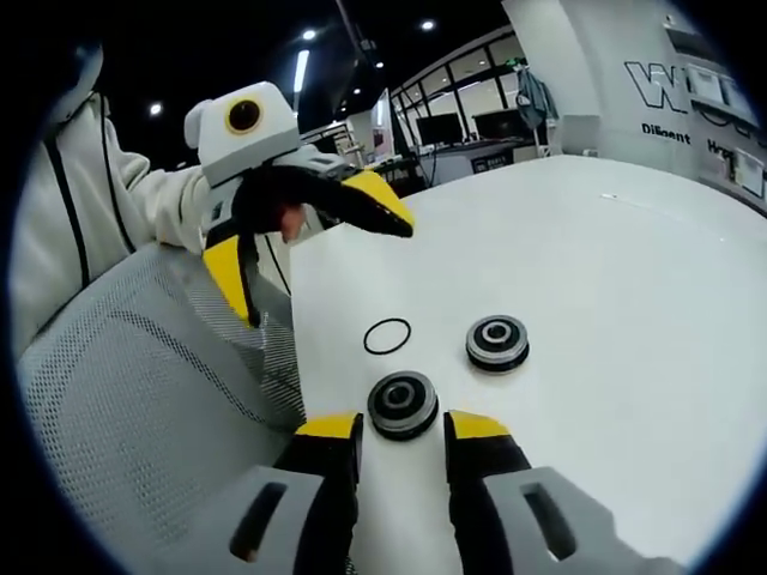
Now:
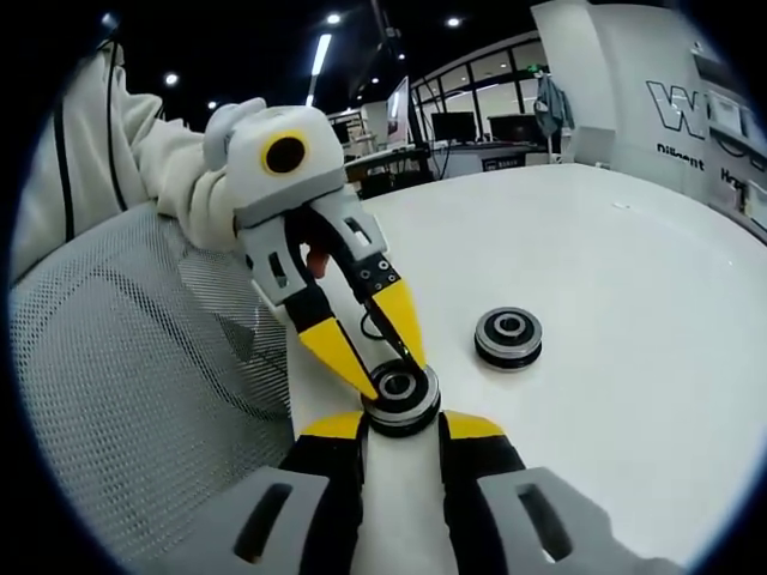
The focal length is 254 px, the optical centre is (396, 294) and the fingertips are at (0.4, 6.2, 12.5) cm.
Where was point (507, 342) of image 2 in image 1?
[495, 348]
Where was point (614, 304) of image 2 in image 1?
[601, 298]
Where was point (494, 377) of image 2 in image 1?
[487, 381]
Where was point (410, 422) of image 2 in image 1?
[411, 427]
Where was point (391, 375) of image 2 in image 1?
[393, 387]
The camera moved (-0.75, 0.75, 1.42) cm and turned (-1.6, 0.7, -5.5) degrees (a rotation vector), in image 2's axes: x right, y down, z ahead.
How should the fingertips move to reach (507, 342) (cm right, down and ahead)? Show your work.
Same point in image 1: (495, 348)
Lens distortion: too large to triangulate
Estimated depth: about 13.3 cm
Right of the camera: about 6.3 cm
Down from the camera: about 2.7 cm
From the fingertips = (right, down, depth) - fingertips = (6.3, 2.7, 13.3) - (0.4, 6.2, 12.5) = (5.9, -3.5, 0.8) cm
If I closed now, would that point be between the fingertips? no
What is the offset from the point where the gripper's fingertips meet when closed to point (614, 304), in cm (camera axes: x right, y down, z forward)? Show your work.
Same point in image 1: (601, 298)
Lens distortion: too large to triangulate
Estimated depth: about 15.1 cm
Right of the camera: about 17.9 cm
Down from the camera: about 0.9 cm
From the fingertips = (right, down, depth) - fingertips = (17.9, 0.9, 15.1) - (0.4, 6.2, 12.5) = (17.5, -5.3, 2.6) cm
If I closed now, would that point be between the fingertips? no
